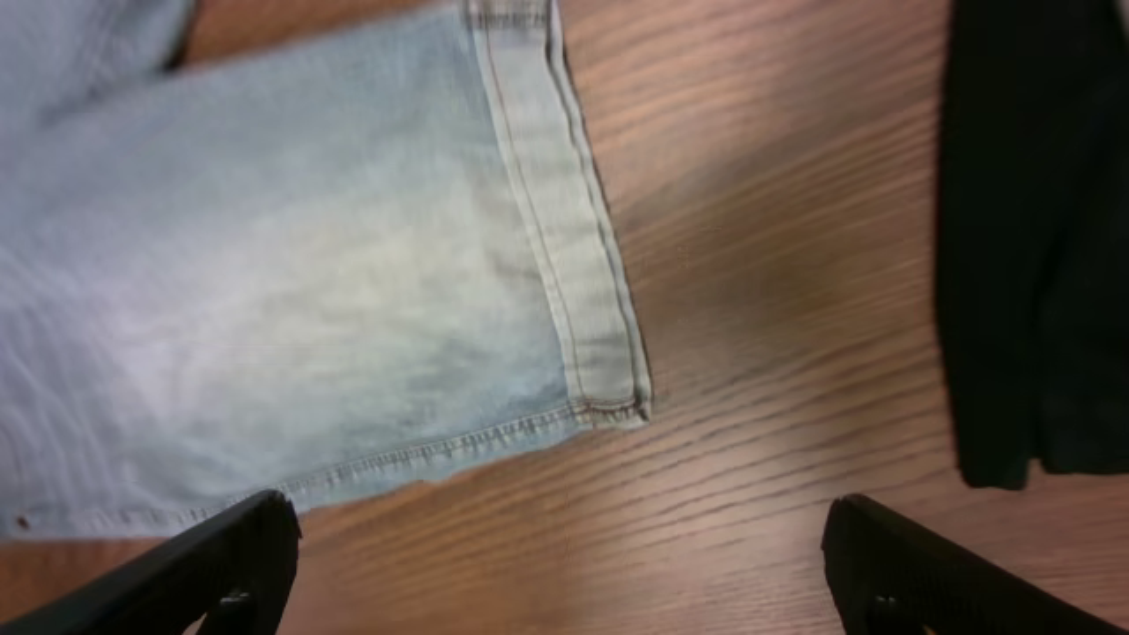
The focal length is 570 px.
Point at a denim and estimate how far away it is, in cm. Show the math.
Location: (320, 318)
Endpoints: (325, 37), (325, 503)
Span in the image = 503 - 37 = 466 px
Physical span ≈ 25.3 cm
Distance from the camera = focal length * physical span / span in the image = 570 * 25.3 / 466 = 30.9 cm
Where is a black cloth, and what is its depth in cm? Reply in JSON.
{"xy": [1032, 186], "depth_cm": 20.9}
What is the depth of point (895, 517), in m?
0.08
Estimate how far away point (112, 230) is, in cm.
32.1
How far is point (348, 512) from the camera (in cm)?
33.7
